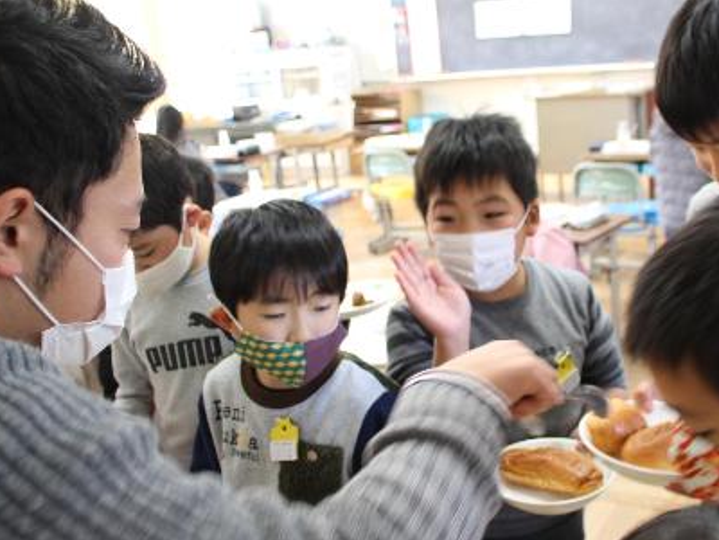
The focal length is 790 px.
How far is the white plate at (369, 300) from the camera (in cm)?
327.3
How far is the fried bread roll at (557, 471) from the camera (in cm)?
153.9
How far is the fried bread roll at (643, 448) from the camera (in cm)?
148.3
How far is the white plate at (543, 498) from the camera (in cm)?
144.0
